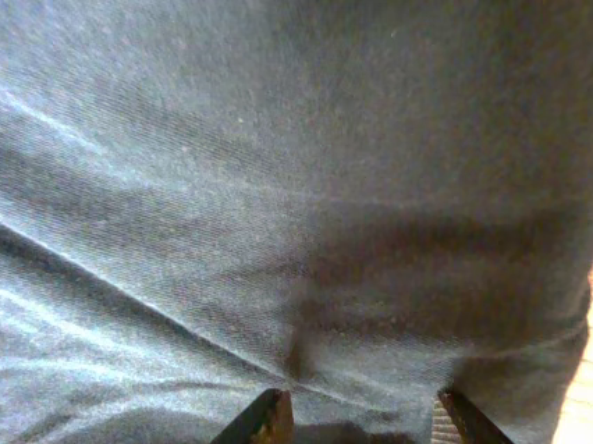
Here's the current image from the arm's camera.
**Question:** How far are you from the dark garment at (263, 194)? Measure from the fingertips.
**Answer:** 0.052 m

